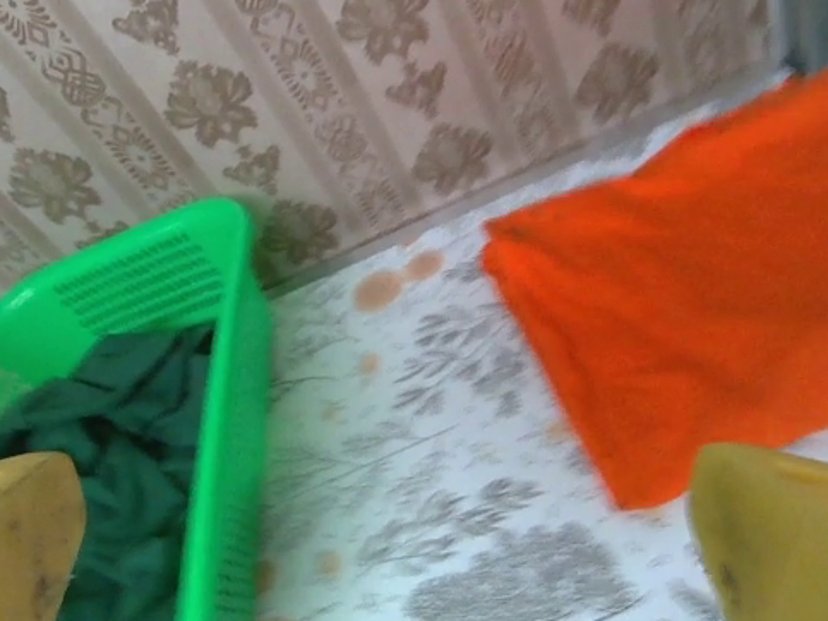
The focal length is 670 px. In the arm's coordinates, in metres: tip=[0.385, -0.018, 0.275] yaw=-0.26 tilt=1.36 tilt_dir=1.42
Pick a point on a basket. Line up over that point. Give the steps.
Basket: at (228, 362)
Spot straight below the gripper: below the picture
Error right in the picture ≈ -0.165 m
Error up in the picture ≈ 0.194 m
Picture right, in the arm's axes = (cos(yaw), sin(yaw)) = (cos(-0.26), sin(-0.26)) = (0.966, -0.257)
Picture up, in the arm's axes = (-sin(yaw), cos(yaw)) = (0.257, 0.966)
Move = error right · picture right + error up · picture up = -0.165 · (0.966, -0.257) + 0.194 · (0.257, 0.966) = (-0.110, 0.230) m
Target = tip + move = (0.385, -0.018) + (-0.110, 0.230) = (0.275, 0.212) m
Length of the move = √((-0.110)² + 0.230²) = 0.255 m
Lined up to begin with (within 0.02 m)? 0.255 ≥ 0.02, so no
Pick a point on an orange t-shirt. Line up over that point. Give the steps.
Orange t-shirt: at (732, 294)
Spot straight below the gripper: below the picture
Error right in the picture ≈ 0.100 m
Error up in the picture ≈ 0.204 m
Picture right, in the arm's axes = (cos(yaw), sin(yaw)) = (cos(-0.26), sin(-0.26)) = (0.966, -0.257)
Picture up, in the arm's axes = (-sin(yaw), cos(yaw)) = (0.257, 0.966)
Move = error right · picture right + error up · picture up = 0.100 · (0.966, -0.257) + 0.204 · (0.257, 0.966) = (0.149, 0.171) m
Target = tip + move = (0.385, -0.018) + (0.149, 0.171) = (0.534, 0.153) m
Length of the move = √(0.149² + 0.171²) = 0.227 m
Lined up to begin with (within 0.02 m)? 0.227 ≥ 0.02, so no
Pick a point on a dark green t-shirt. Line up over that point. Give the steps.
Dark green t-shirt: at (124, 448)
Spot straight below the gripper: below the picture
Error right in the picture ≈ -0.289 m
Error up in the picture ≈ 0.206 m
Picture right, in the arm's axes = (cos(yaw), sin(yaw)) = (cos(-0.26), sin(-0.26)) = (0.966, -0.257)
Picture up, in the arm's axes = (-sin(yaw), cos(yaw)) = (0.257, 0.966)
Move = error right · picture right + error up · picture up = -0.289 · (0.966, -0.257) + 0.206 · (0.257, 0.966) = (-0.226, 0.273) m
Target = tip + move = (0.385, -0.018) + (-0.226, 0.273) = (0.159, 0.255) m
Length of the move = √((-0.226)² + 0.273²) = 0.354 m
Lined up to begin with (within 0.02 m)? 0.354 ≥ 0.02, so no
